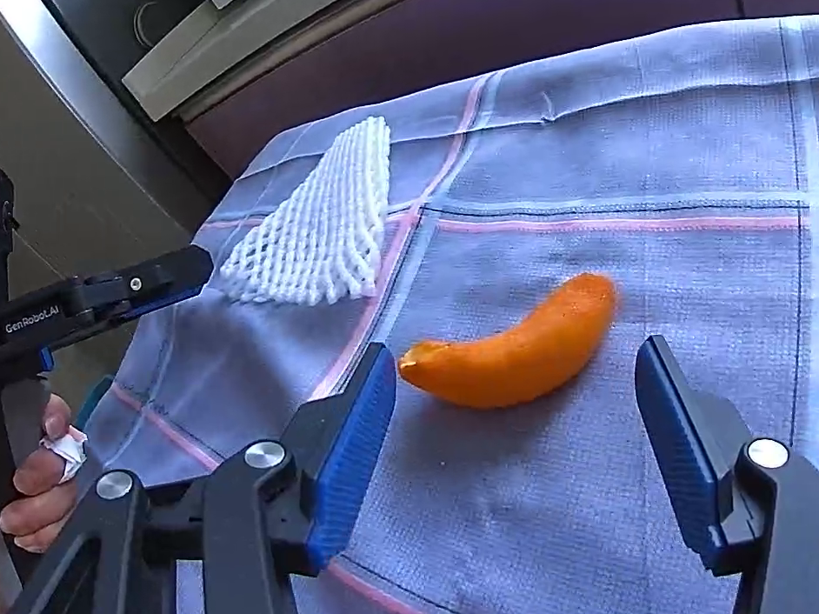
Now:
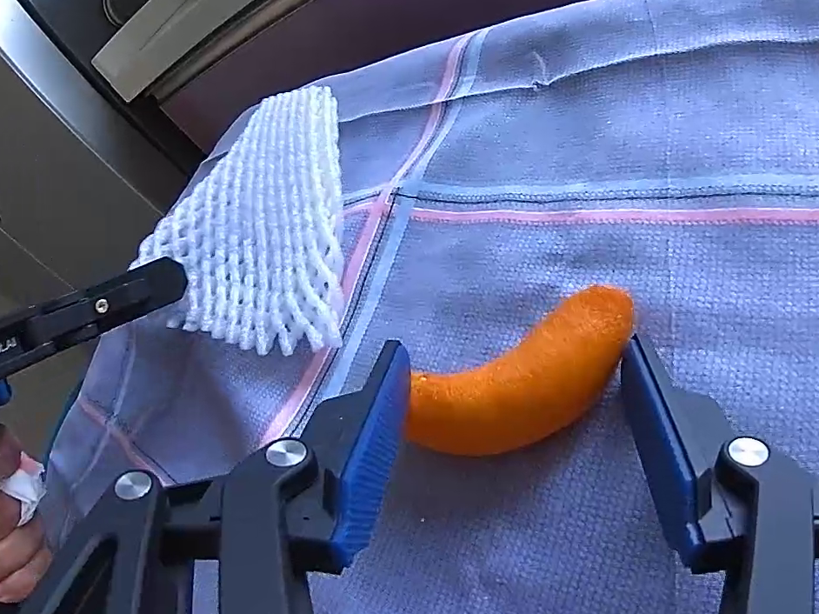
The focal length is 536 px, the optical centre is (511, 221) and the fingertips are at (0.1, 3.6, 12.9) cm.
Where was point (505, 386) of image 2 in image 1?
[514, 352]
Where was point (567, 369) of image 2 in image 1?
[564, 336]
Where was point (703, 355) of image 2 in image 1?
[669, 327]
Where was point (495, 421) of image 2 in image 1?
[504, 379]
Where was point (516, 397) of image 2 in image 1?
[523, 360]
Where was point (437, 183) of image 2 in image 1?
[459, 199]
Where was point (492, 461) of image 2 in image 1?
[502, 411]
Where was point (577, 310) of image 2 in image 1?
[572, 292]
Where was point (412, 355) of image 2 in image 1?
[437, 334]
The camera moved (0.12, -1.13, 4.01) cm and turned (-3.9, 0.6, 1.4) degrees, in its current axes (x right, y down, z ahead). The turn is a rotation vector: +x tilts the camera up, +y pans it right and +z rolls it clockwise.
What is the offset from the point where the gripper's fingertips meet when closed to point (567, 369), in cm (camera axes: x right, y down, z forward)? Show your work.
Same point in image 1: (564, 336)
Lens distortion: small
Corrected for the turn = (564, 336) rotated by (3.9, -0.6, -1.4) degrees = (560, 297)
Parallax in y = 297 − 369 = -72 px
Pixels from centre = 297 − 221 = 76 px
Depth = (focal length × move down − pixels from centre × move ahead) / parallax = (536 × (-1.13) − 76 × 4.01) / (-72) = (-605.68 − 304.76) / (-72) = -910.44 / (-72) = 12.6 cm
Right of the camera = (x − centre x) × depth / focal length = (567 − 511) × 12.6 / 536 = 1.3 cm
Down from the camera = (y − centre y) × depth / focal length = (369 − 221) × 12.6 / 536 = 3.5 cm
From the fingertips = (right, down, depth) − fingertips = (1.3, 3.5, 12.6) − (0.1, 3.6, 12.9) = (1.2, -0.1, -0.3) cm
Between the fingers? yes
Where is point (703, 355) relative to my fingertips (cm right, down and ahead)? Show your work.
Same point in image 1: (669, 327)
Lens distortion: small
Corrected for the turn = (669, 327) rotated by (3.9, -0.6, -1.4) degrees = (663, 286)
Parallax in y = 286 − 355 = -69 px
Pixels from centre = 286 − 221 = 65 px
Depth = (focal length × move down − pixels from centre × move ahead) / parallax = (536 × (-1.13) − 65 × 4.01) / (-69) = (-605.68 − 260.65) / (-69) = -866.33 / (-69) = 12.6 cm
Right of the camera ≈ 4.8 cm
Down from the camera ≈ 3.4 cm
From the fingertips = (right, down, depth) − fingertips = (4.8, 3.4, 12.6) − (0.1, 3.6, 12.9) = (4.7, -0.2, -0.3) cm
Between the fingers? maybe
